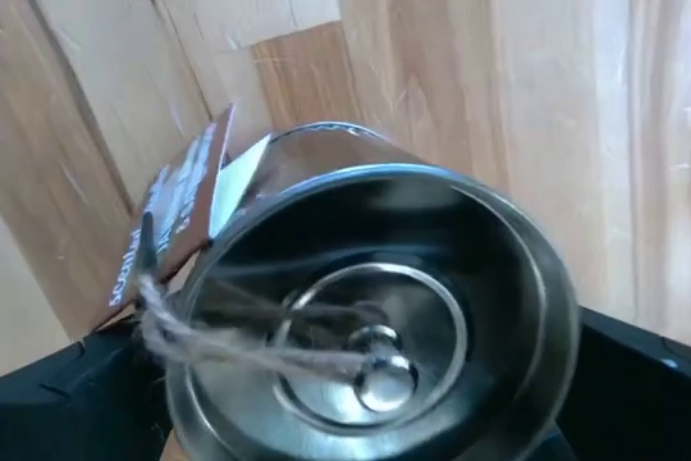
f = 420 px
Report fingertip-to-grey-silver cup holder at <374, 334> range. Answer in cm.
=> 3.6 cm
